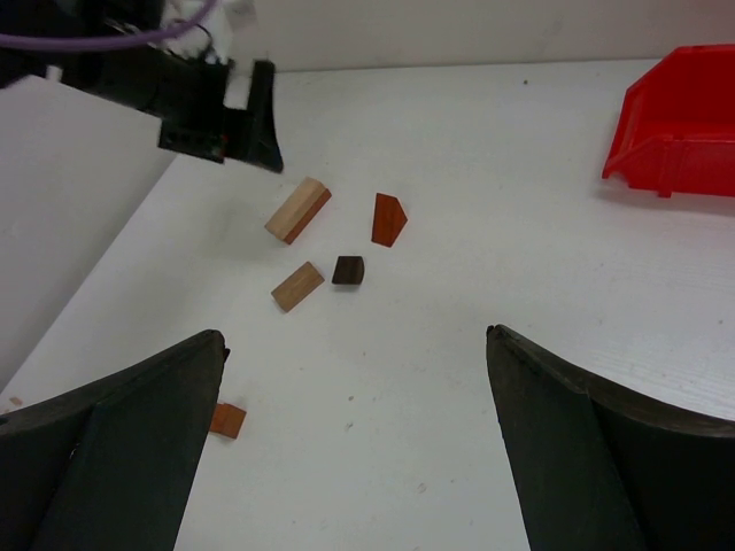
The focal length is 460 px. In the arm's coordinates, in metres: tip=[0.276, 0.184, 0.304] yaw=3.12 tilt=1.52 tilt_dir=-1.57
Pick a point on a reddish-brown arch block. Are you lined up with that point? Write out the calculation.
Reddish-brown arch block: at (388, 220)
Going straight down, the gripper lands at: (493, 497)
Error right in the picture ≈ -0.064 m
Error up in the picture ≈ 0.289 m
Picture right, in the arm's axes = (cos(yaw), sin(yaw)) = (cos(3.12), sin(3.12)) = (-1.000, 0.022)
Picture up, in the arm's axes = (-sin(yaw), cos(yaw)) = (-0.022, -1.000)
Move = error right × picture right + error up × picture up = -0.064 × (-1.000, 0.022) + 0.289 × (-0.022, -1.000) = (0.058, -0.290) m
Target = tip + move = (0.276, 0.184) + (0.058, -0.290) = (0.334, -0.106) m
Distance to move = √(0.058² + (-0.290)²) = 0.296 m
Lined up (within 0.02 m)? 0.296 ≥ 0.02, so no
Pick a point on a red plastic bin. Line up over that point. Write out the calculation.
Red plastic bin: at (674, 137)
Going straight down, the gripper lands at: (493, 497)
Error right in the picture ≈ 0.206 m
Error up in the picture ≈ 0.242 m
Picture right, in the arm's axes = (cos(yaw), sin(yaw)) = (cos(3.12), sin(3.12)) = (-1.000, 0.022)
Picture up, in the arm's axes = (-sin(yaw), cos(yaw)) = (-0.022, -1.000)
Move = error right × picture right + error up × picture up = 0.206 × (-1.000, 0.022) + 0.242 × (-0.022, -1.000) = (-0.211, -0.237) m
Target = tip + move = (0.276, 0.184) + (-0.211, -0.237) = (0.065, -0.053) m
Distance to move = √((-0.211)² + (-0.237)²) = 0.317 m
Already lined up (within 0.02 m)? 0.317 ≥ 0.02, so no
